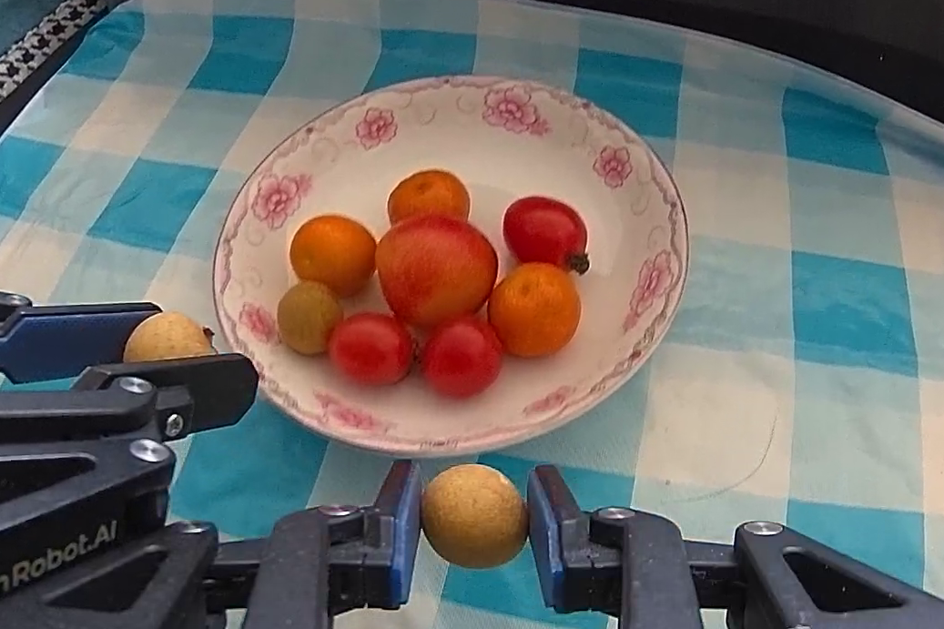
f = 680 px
Prompt: Asked to hand over the right-hand one of the two as seen in the picture, which would you give, the small yellow-green fruit at (x=167, y=336) or the larger orange-red fruit at (x=434, y=262)?
Response: the larger orange-red fruit

Prompt: Suppose a toss meant for the small yellow-green fruit at (x=167, y=336) hit the larger orange-red fruit at (x=434, y=262) instead. Did it go wide to the right or left of the target, as seen by the camera?
Response: right

Prompt: If depth is the z coordinate along the optical axis, pointing away from the lens, is the depth of the larger orange-red fruit at (x=434, y=262) lower than that of the small yellow-green fruit at (x=167, y=336)?
Response: no

Prompt: Is the sign of range_to(the red cherry tomato at (x=541, y=229)) minus range_to(the small yellow-green fruit at (x=167, y=336)) positive or negative?
Response: positive

Prompt: If a banner gradually covered the image from the bottom up, which of the small yellow-green fruit at (x=167, y=336) or the red cherry tomato at (x=541, y=229) would be hidden first?
Response: the small yellow-green fruit

